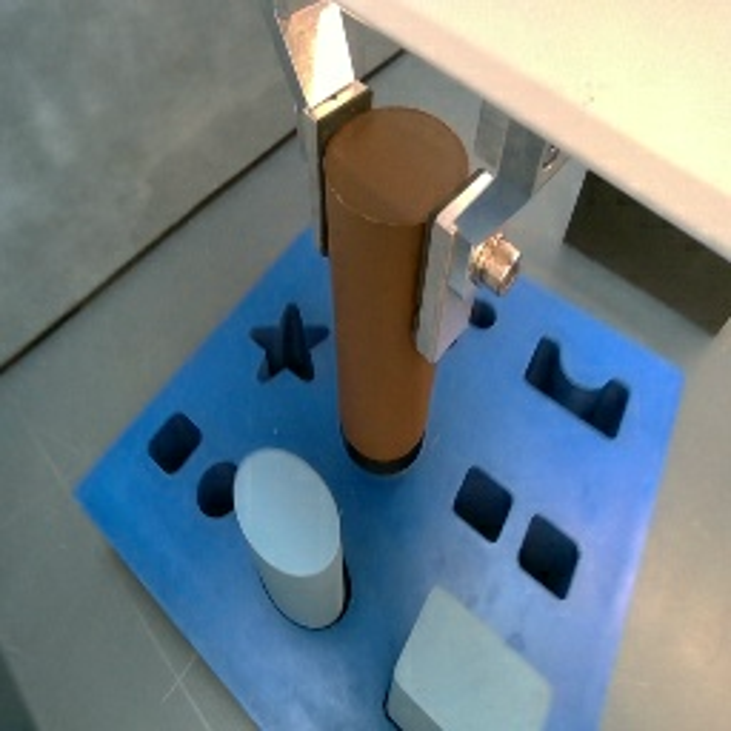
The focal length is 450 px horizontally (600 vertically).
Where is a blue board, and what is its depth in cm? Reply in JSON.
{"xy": [549, 429], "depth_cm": 22.8}
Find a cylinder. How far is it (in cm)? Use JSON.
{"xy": [386, 172], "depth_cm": 12.6}
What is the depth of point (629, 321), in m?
0.328
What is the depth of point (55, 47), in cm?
32.0
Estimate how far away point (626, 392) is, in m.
0.240
